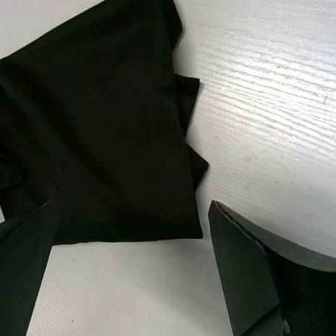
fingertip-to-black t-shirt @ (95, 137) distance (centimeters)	11.1
